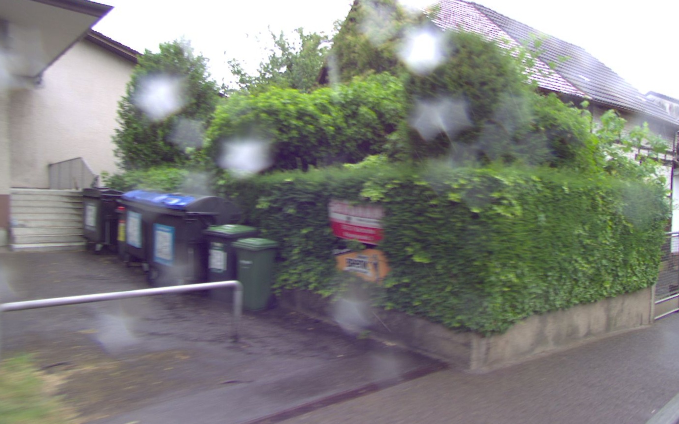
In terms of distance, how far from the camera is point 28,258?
342 inches

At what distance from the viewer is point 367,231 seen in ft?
18.8

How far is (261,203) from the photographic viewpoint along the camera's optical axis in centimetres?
710

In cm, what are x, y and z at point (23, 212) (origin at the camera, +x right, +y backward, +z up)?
(-750, -1092, 0)

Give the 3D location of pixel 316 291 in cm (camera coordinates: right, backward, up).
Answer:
(-31, -630, -99)

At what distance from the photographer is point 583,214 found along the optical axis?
5.82 meters

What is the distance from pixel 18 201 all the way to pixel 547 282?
11.5m

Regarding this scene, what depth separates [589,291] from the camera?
6193 millimetres

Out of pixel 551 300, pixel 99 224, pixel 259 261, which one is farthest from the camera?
pixel 99 224

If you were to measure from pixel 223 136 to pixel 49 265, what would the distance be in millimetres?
3761

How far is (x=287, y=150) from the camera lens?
25.7ft

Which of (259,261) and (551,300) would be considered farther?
(259,261)

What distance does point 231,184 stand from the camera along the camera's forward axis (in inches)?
313

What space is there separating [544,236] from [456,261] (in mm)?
1077

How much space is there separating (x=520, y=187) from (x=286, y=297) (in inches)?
135

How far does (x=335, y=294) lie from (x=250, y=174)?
244 centimetres

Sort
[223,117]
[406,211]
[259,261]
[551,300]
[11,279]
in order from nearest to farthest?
[406,211] → [551,300] → [259,261] → [11,279] → [223,117]

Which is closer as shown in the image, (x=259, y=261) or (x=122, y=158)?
(x=259, y=261)

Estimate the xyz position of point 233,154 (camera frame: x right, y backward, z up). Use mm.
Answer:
(-1805, -8150, 931)

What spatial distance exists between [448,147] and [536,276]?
1.54m

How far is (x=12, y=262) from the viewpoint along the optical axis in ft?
26.9

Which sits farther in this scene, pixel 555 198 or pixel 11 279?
pixel 11 279

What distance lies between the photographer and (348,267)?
6150mm
